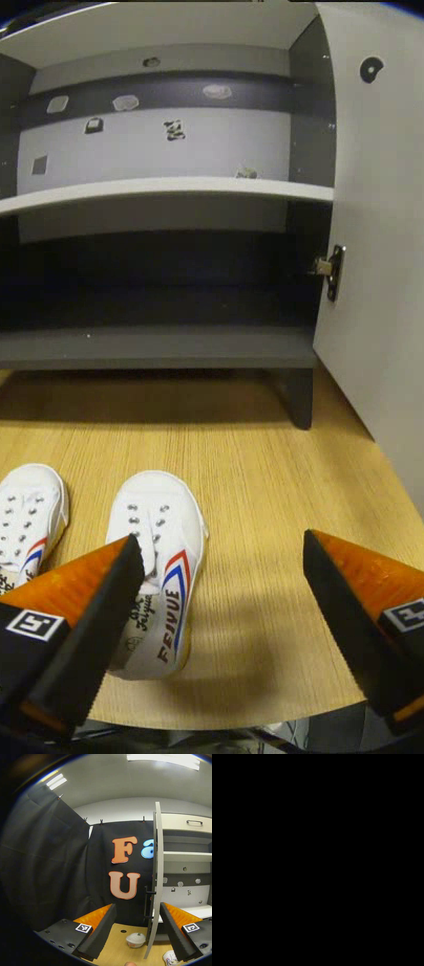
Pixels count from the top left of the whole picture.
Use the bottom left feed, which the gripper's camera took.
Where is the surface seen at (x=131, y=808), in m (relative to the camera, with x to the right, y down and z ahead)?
(0.503, -1.377, 1.858)

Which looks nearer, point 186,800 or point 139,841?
point 139,841

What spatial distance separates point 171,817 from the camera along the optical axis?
1.368 ft

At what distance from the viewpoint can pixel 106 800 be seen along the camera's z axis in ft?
7.328

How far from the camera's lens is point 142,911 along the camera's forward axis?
0.735 meters

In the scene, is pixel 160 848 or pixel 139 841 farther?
pixel 139 841

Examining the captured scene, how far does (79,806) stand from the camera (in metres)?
2.689

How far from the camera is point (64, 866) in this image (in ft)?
2.719

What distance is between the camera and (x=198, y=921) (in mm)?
41

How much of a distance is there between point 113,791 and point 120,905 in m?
2.774

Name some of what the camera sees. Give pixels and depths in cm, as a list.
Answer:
- handle [194, 822]: 34.0 cm

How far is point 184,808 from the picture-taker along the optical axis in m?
1.310

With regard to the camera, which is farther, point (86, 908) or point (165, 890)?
point (86, 908)

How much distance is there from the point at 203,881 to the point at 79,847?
1.275 meters

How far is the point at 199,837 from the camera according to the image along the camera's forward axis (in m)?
0.385

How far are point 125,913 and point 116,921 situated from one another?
0.180 meters

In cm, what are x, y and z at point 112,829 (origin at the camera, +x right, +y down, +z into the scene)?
(5.4, -40.6, 107.9)

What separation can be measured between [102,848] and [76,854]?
1.008ft
